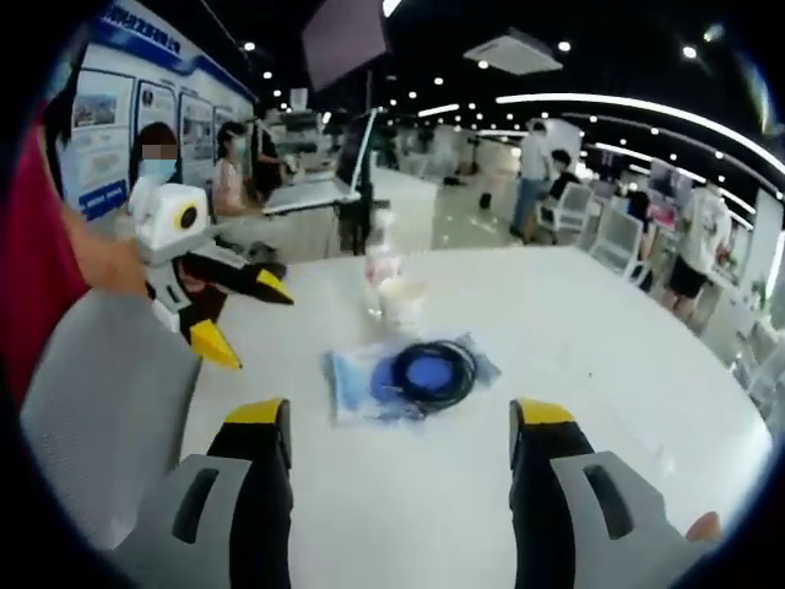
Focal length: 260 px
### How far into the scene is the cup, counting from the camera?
The camera sees the cup at a depth of 14.7 inches.

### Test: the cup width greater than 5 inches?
No

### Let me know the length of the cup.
Physically, the cup is about 3.3 inches in length.

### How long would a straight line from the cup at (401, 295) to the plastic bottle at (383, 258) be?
The Euclidean distance from the cup at (401, 295) to the plastic bottle at (383, 258) measures 2.6 inches.

